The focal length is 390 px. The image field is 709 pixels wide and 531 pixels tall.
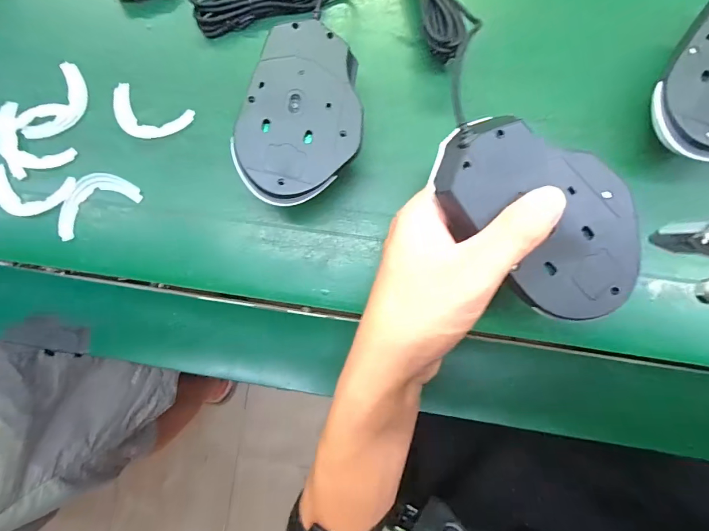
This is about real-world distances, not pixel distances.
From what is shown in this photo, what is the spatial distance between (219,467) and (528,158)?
129.1 cm

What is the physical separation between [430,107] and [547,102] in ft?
0.275

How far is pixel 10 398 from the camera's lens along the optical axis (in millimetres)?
362

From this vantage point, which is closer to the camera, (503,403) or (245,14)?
(503,403)

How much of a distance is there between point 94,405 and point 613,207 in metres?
0.565

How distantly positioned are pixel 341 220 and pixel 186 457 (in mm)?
1169

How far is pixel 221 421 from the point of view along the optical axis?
1150mm

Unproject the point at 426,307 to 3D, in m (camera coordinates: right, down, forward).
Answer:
(0.034, 0.020, 0.189)

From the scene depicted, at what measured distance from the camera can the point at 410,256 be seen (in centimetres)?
20.1

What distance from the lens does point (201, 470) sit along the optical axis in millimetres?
1166

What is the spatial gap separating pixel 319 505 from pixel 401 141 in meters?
0.236

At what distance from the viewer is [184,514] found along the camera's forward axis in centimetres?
118.3

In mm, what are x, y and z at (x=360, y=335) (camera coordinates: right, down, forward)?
(3, 37, 212)

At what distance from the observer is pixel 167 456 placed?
1.137m

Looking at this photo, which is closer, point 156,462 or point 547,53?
point 547,53

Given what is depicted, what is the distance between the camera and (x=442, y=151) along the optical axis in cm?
20.5

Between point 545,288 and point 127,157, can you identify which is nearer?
point 545,288

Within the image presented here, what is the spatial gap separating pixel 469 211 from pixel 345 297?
11.0cm

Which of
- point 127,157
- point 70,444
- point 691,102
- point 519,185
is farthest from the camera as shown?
point 70,444

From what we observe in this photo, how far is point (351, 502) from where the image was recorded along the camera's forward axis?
218mm

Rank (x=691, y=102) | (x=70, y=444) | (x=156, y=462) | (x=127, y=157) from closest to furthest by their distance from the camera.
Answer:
(x=691, y=102) → (x=127, y=157) → (x=70, y=444) → (x=156, y=462)

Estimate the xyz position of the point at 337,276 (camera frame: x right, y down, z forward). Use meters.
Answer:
(-0.012, 0.007, 0.269)

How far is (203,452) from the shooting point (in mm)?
1160
